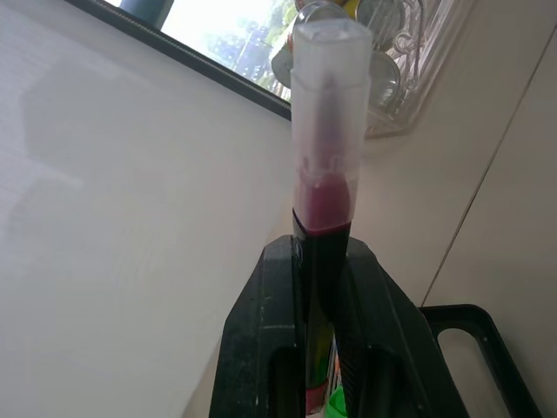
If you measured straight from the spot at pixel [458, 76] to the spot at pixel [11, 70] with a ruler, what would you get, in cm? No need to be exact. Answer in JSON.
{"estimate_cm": 60}
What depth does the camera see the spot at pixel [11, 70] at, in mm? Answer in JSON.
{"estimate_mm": 507}
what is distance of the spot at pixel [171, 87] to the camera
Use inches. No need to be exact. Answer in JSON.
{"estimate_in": 22}
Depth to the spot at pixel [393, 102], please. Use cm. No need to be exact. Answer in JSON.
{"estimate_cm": 31}
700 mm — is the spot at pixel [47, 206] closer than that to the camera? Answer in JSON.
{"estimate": true}
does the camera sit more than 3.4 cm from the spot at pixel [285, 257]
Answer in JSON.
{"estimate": true}
